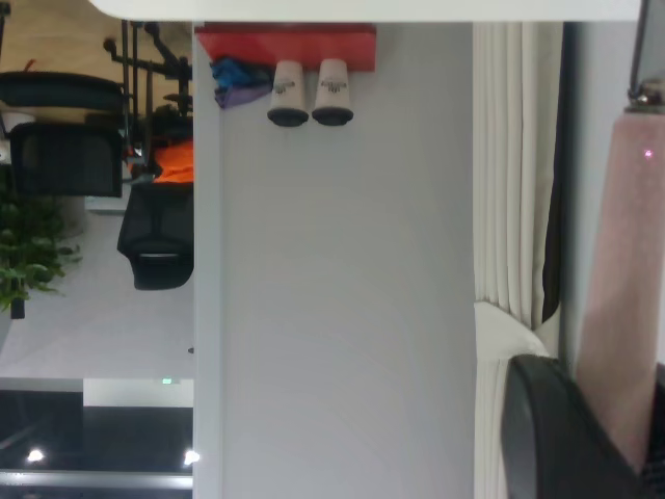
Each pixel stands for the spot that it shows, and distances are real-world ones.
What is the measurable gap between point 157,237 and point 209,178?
2107 millimetres

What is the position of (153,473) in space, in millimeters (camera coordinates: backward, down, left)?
(-4516, 1525, 1309)

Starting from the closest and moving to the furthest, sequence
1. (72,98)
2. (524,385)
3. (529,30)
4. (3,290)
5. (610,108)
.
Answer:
1. (524,385)
2. (610,108)
3. (529,30)
4. (72,98)
5. (3,290)

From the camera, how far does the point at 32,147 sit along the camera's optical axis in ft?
11.01

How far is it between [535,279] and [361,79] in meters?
0.69

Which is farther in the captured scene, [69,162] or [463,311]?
[69,162]

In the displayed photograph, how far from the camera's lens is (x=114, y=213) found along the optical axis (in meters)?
4.50

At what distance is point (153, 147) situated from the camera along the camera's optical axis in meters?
3.53

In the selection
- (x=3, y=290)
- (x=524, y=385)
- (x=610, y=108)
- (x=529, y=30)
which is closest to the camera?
(x=524, y=385)

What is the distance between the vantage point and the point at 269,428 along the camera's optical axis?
5.157 feet

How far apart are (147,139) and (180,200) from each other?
36.8cm

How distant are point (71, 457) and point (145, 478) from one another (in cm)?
59.4

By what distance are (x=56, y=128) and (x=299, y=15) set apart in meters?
3.13

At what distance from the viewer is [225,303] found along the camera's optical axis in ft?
5.21

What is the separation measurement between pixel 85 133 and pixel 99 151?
0.11 metres

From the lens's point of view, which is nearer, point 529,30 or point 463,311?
point 529,30

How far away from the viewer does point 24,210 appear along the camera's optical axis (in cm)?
452.8

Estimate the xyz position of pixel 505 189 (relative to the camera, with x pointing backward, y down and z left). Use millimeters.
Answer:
(-1202, -127, -313)

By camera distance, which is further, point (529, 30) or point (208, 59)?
point (208, 59)

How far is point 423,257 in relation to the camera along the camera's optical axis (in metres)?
1.52

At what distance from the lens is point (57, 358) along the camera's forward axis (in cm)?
454.4

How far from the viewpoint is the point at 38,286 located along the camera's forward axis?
15.058 feet

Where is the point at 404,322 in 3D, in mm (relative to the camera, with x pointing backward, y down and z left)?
(-1532, 159, -157)
